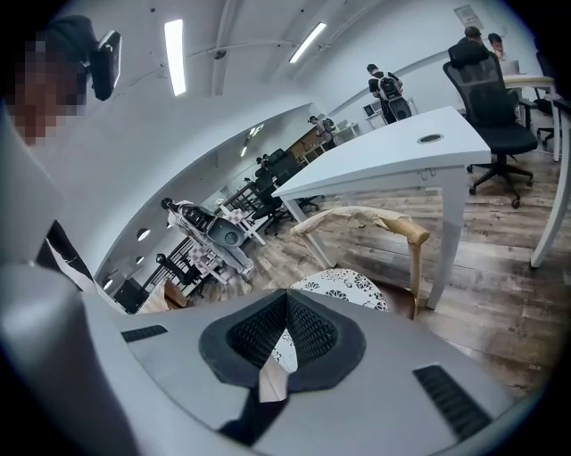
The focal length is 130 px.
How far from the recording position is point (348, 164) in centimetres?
39.3

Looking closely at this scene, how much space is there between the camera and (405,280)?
629 mm

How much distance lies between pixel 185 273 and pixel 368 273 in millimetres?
2903

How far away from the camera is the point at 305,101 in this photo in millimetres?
3580

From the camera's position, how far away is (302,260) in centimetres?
140.5

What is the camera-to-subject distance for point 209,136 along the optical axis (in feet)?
8.451

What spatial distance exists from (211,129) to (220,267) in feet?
10.613

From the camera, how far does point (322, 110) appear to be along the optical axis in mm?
3834

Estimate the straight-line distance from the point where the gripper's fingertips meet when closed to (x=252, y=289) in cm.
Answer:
164.0

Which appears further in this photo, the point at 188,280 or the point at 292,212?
the point at 188,280

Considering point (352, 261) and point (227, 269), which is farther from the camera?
point (227, 269)

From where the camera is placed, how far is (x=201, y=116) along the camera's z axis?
2387 millimetres

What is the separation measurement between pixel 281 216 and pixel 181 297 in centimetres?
273.6

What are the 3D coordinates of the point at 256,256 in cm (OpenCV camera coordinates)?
(-51.1, 54.5, 216.7)

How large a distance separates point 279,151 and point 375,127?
10.810 feet

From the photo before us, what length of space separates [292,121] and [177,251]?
617.0cm

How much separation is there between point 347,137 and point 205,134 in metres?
4.362

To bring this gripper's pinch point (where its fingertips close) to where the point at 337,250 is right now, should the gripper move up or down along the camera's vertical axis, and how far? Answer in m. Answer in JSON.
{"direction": "down", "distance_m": 0.203}

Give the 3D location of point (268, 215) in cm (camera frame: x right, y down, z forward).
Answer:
(-34.2, -14.3, 236.9)

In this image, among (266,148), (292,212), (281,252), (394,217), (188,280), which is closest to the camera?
(394,217)

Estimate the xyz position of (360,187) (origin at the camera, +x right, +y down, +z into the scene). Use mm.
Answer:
(212, -103, 357)

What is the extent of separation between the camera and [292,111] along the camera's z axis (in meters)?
3.645

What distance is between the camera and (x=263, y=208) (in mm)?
2381

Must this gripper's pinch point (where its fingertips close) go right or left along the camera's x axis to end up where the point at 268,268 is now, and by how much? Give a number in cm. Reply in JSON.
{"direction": "left", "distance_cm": 24.1}

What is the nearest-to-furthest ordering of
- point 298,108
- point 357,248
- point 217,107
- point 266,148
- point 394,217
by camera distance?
point 394,217
point 357,248
point 217,107
point 298,108
point 266,148

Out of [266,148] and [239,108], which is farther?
[266,148]

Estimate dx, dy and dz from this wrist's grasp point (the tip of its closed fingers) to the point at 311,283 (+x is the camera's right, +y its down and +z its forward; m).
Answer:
(0.109, 0.201, 0.427)
